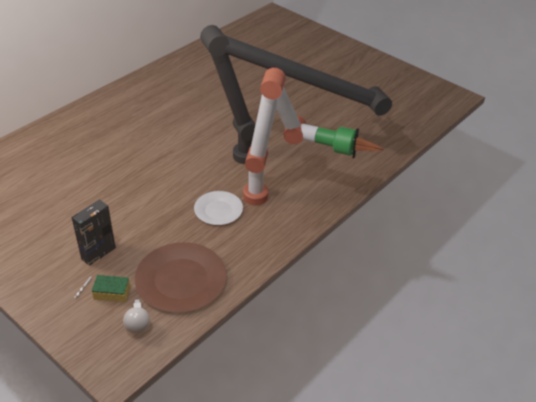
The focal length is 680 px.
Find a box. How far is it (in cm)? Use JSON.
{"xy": [94, 232], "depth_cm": 183.2}
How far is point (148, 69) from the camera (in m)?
2.631
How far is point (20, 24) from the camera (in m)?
2.142
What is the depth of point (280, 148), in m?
2.297
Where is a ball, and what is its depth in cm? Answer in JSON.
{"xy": [136, 320], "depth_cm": 168.6}
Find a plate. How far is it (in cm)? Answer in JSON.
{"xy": [218, 208], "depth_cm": 207.0}
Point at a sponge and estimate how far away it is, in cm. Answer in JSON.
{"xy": [110, 288], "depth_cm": 178.5}
